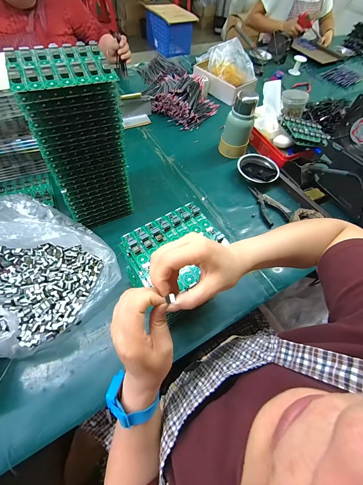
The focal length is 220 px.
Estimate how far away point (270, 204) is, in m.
0.64
